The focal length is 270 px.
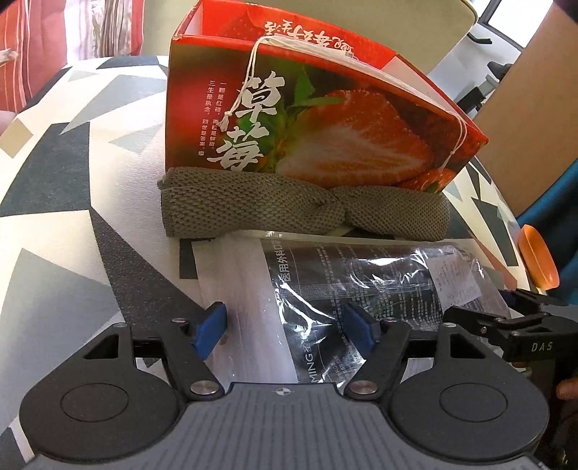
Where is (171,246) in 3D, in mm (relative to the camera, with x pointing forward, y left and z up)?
(183, 82, -2)

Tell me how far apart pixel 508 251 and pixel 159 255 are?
511 millimetres

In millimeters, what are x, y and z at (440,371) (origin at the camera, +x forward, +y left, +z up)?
(60, -44, -36)

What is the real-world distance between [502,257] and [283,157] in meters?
0.389

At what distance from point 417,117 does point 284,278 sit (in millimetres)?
166

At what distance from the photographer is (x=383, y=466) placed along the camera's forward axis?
0.114ft

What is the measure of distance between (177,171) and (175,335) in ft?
0.444

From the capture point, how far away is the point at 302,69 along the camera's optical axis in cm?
14.2

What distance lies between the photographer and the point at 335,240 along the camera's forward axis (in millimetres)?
215

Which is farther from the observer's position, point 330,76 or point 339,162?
point 339,162

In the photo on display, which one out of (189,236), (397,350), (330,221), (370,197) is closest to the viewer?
(397,350)

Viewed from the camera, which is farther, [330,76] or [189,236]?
[189,236]

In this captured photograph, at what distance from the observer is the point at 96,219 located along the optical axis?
172mm

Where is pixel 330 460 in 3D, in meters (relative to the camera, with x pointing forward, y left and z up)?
(0.038, -0.009, -0.041)

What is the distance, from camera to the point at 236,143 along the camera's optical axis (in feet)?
0.608

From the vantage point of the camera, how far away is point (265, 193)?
0.638ft

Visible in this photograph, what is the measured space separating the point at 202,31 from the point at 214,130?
0.714ft

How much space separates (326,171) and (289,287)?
111 mm

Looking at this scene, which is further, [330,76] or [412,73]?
[412,73]

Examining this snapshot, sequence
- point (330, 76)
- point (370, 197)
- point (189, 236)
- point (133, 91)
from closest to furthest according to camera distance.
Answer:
point (330, 76), point (189, 236), point (370, 197), point (133, 91)

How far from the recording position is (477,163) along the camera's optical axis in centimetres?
53.2

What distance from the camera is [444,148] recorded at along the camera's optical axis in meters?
0.219

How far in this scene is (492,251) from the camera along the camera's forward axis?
329 mm
